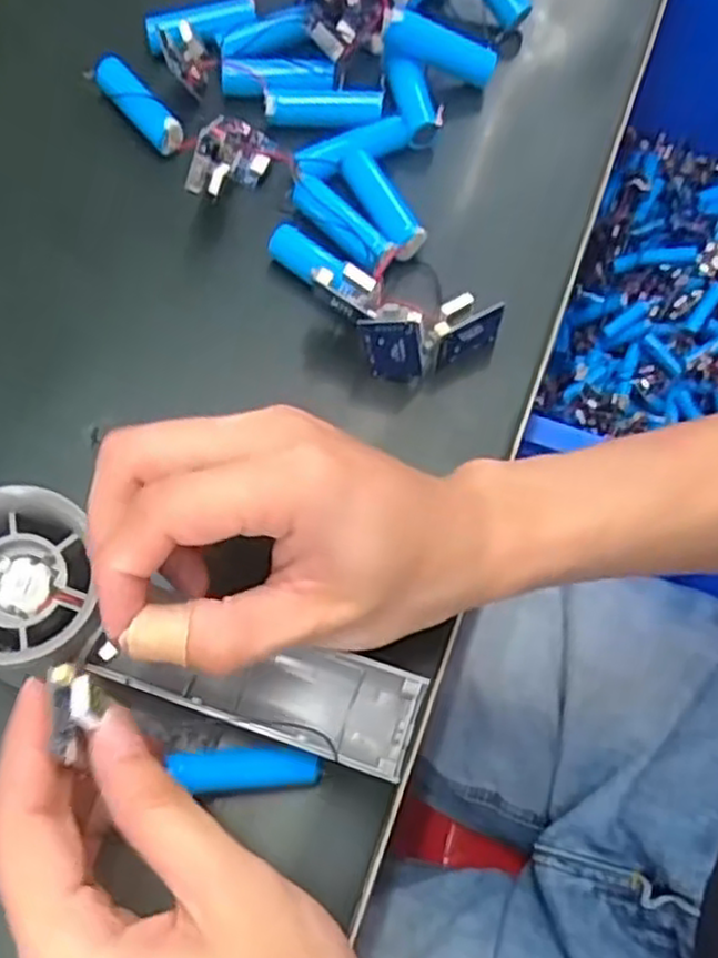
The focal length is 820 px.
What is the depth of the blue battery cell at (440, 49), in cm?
35.7
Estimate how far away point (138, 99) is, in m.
0.357
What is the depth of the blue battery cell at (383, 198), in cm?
33.6
